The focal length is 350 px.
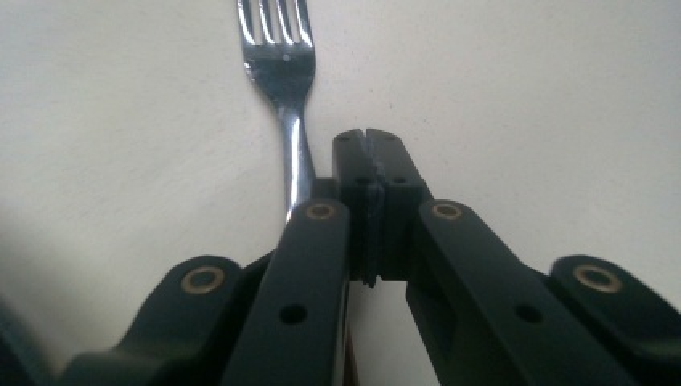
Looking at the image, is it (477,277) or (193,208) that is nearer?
(477,277)

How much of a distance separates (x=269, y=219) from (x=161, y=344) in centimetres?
6.1

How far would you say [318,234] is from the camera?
0.235 feet

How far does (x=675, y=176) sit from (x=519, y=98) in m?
0.08

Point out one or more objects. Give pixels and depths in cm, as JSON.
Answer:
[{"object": "fork", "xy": [286, 79], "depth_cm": 11.8}]

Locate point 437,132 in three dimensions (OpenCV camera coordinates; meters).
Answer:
(0.035, -0.022, 0.126)

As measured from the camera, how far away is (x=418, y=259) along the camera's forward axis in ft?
0.27

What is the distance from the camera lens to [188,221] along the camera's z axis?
10.6cm

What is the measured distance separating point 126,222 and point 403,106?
9.8 cm

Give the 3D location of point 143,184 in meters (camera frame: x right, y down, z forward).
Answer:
(-0.060, -0.003, 0.105)

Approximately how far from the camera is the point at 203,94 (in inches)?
4.46

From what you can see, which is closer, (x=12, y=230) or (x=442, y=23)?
(x=12, y=230)

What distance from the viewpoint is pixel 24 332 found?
92 mm

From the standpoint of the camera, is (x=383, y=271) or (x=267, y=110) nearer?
(x=383, y=271)

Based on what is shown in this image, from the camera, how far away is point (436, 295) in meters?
0.07

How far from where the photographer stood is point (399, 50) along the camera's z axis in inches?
5.08

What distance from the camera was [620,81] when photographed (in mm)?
147
